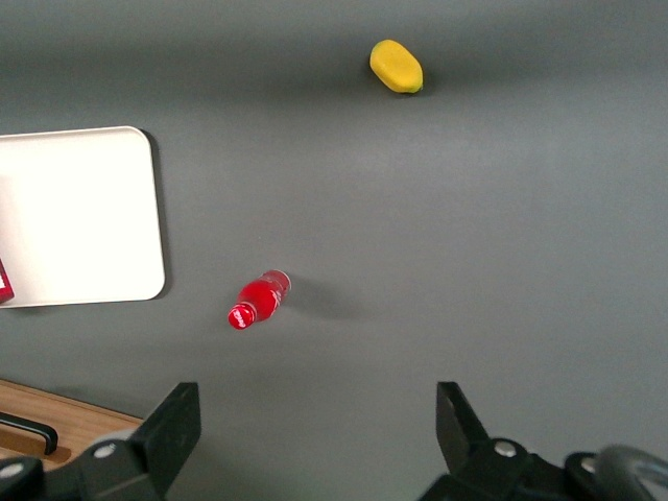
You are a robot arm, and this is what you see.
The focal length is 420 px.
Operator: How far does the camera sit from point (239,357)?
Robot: Roughly 25.1 inches from the viewpoint.
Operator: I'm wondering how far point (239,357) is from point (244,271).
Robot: Straight line: 5.3 inches.
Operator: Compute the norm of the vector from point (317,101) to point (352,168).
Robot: Best guess: 4.1 inches.
